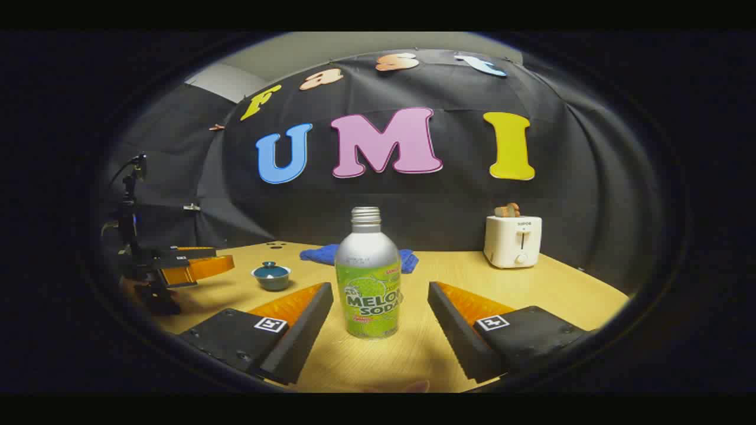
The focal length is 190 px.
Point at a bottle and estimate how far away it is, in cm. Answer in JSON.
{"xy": [368, 260], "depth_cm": 15.2}
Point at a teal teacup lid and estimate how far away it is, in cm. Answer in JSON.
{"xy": [269, 272], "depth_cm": 30.2}
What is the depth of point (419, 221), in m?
0.553
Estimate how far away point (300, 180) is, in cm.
64.9
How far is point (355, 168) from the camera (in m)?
0.580
